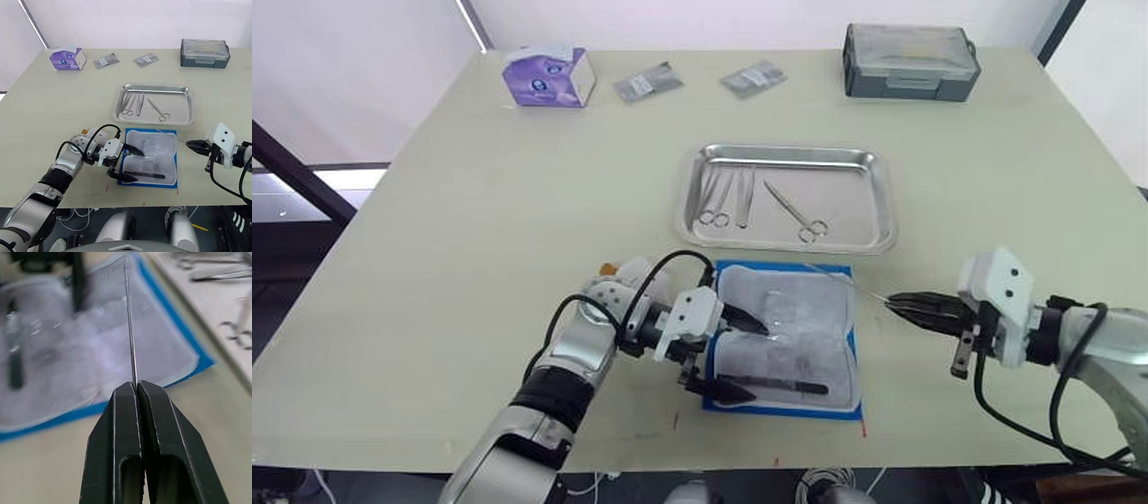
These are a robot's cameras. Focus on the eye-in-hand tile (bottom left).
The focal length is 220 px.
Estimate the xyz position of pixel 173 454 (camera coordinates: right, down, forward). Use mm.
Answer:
(12, 20, 58)

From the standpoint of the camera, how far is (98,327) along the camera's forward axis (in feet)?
0.682

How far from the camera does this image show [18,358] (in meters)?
0.182

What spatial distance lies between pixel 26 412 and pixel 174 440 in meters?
0.130

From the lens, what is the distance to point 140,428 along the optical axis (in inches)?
2.55

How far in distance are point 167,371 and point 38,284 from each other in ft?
0.536

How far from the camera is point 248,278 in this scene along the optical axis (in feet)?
0.873

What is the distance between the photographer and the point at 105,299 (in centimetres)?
22.7

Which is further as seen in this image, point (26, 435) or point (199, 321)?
point (199, 321)

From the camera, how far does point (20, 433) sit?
0.152m

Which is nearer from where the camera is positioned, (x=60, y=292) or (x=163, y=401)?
(x=163, y=401)

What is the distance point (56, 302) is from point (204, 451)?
205 mm

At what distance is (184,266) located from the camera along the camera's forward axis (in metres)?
0.267

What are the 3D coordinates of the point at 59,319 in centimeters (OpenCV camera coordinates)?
(-6.4, -5.6, 20.8)

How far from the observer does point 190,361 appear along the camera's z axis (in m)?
0.199

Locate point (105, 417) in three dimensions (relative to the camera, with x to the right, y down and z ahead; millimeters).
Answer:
(-7, 13, 71)

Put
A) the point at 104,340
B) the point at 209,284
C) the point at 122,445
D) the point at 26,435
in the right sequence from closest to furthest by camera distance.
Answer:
the point at 122,445, the point at 26,435, the point at 104,340, the point at 209,284

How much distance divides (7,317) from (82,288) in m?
0.079

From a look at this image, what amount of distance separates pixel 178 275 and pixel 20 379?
0.679 ft

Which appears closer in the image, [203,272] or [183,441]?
[183,441]

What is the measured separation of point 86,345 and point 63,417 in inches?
2.70

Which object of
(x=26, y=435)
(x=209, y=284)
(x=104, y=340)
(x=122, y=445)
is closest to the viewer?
(x=122, y=445)

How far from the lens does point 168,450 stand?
0.192ft
